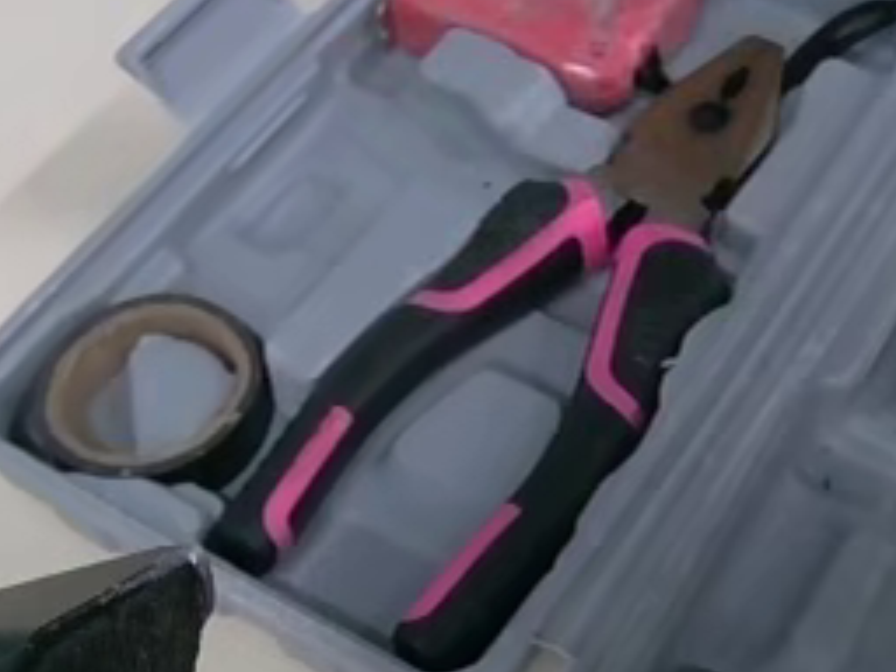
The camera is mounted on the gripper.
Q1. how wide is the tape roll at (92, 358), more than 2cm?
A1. yes

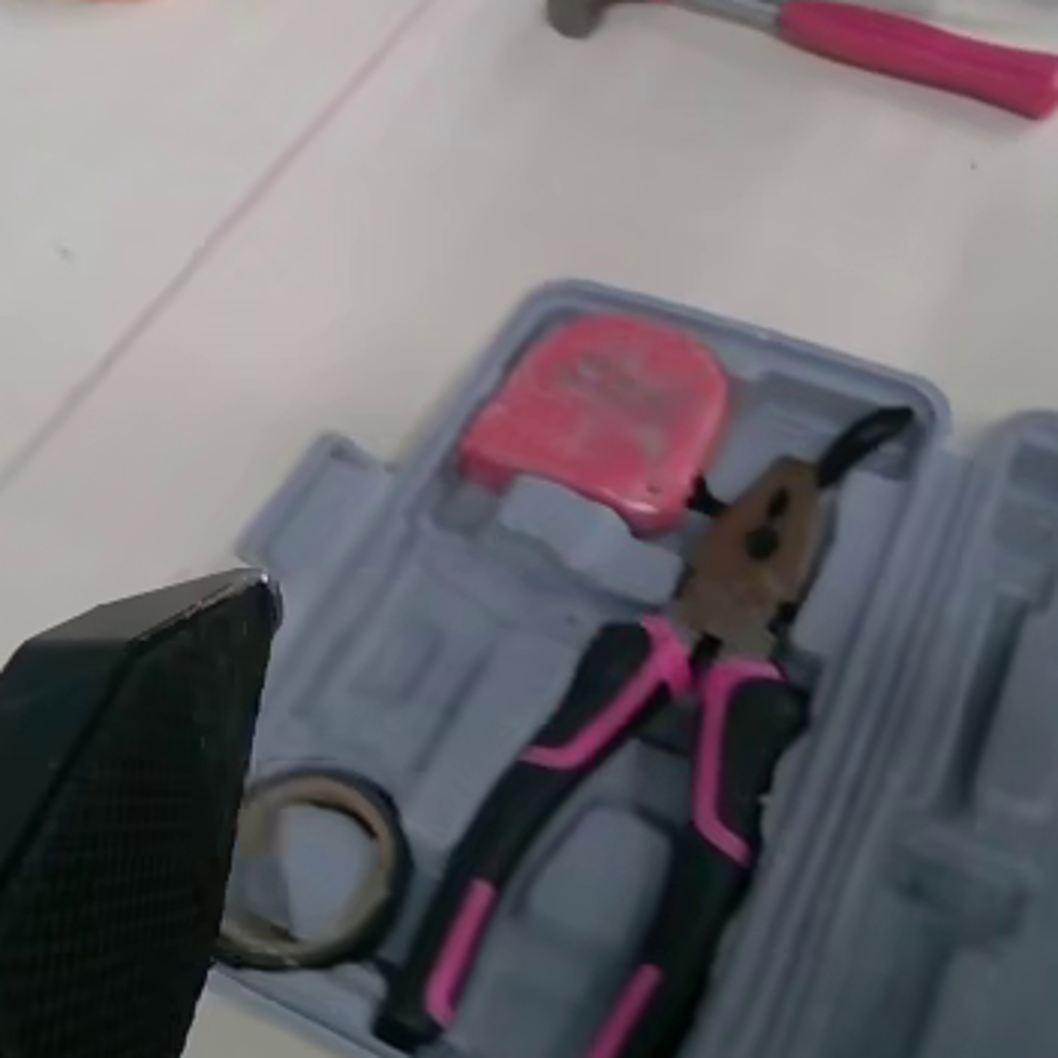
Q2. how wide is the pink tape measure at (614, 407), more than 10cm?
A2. no

